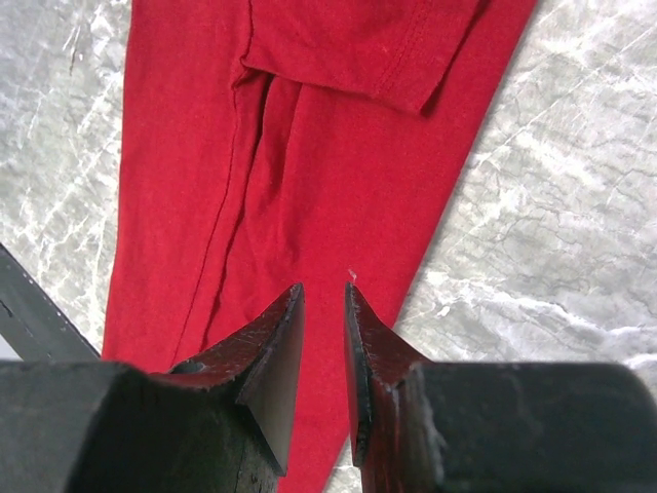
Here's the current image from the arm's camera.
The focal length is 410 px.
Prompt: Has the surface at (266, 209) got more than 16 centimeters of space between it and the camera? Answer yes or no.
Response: yes

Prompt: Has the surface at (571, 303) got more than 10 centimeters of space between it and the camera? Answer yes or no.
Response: yes

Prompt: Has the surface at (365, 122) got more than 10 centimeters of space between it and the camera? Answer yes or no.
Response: yes

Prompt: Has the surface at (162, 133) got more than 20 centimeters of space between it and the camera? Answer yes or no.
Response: yes

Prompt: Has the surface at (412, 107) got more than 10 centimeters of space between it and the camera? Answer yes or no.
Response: yes

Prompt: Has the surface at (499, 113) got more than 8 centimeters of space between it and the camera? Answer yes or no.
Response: yes

